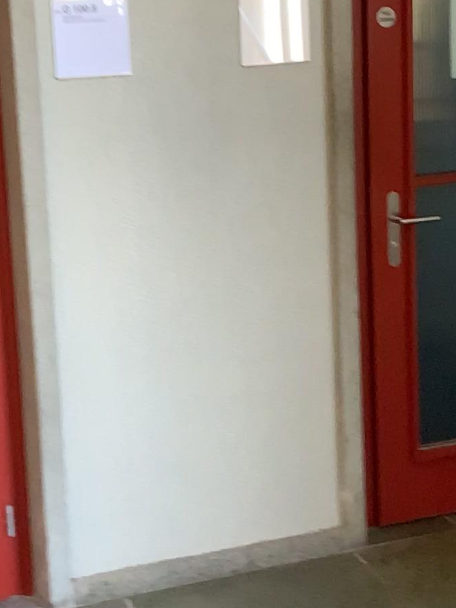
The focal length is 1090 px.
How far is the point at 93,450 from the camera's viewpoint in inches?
124

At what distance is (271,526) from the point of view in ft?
11.2

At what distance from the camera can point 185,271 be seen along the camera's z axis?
3121mm

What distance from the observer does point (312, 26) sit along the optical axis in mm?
3089

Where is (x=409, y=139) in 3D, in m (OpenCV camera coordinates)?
(0.56, -0.51, 3.36)

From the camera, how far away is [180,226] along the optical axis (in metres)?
3.08

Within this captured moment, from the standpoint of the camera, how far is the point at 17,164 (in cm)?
288

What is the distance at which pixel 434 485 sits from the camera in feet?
12.0

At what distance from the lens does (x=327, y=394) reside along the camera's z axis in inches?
134

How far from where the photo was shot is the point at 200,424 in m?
3.25

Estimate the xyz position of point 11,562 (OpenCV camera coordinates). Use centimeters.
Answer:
(-63, 74, 320)

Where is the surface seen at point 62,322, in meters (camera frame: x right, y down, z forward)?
(-0.46, 0.05, 3.02)
